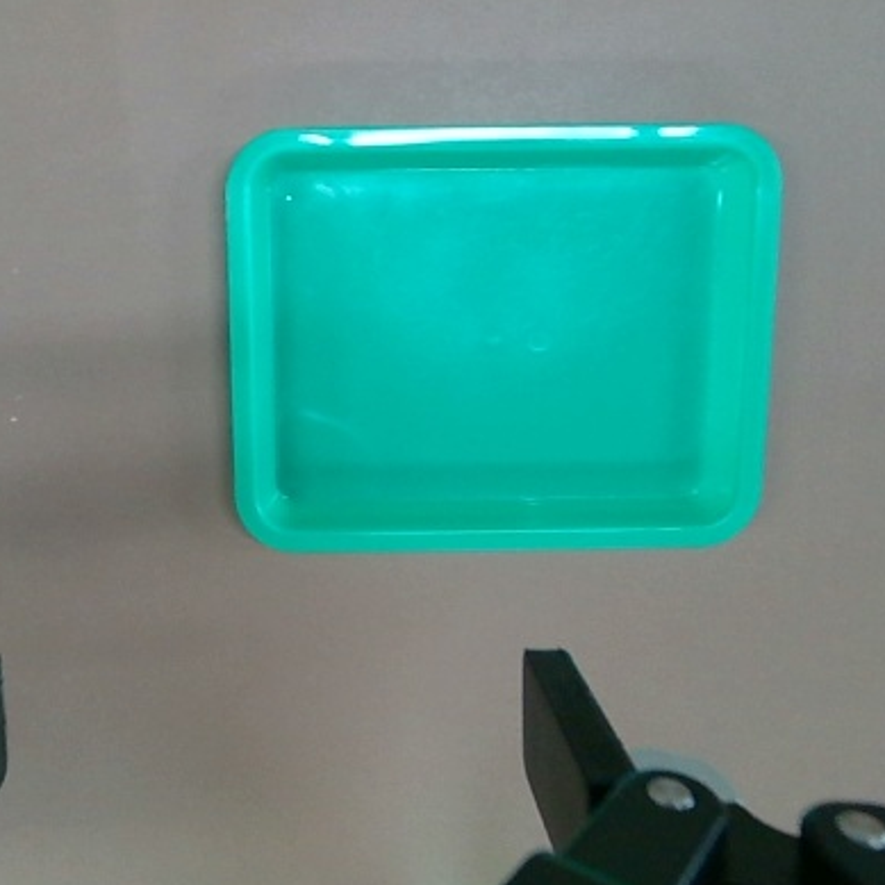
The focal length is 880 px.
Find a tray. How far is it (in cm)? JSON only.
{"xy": [501, 331], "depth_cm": 56.4}
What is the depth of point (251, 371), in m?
0.549
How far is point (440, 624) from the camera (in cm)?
59.7
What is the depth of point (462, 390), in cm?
57.1
